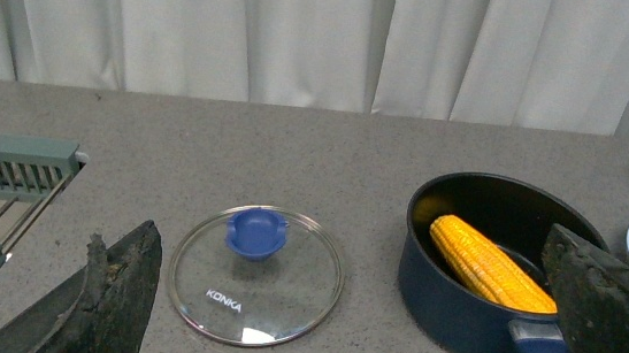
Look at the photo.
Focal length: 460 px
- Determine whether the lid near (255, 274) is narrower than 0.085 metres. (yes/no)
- No
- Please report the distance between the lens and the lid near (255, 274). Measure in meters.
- 0.447 metres
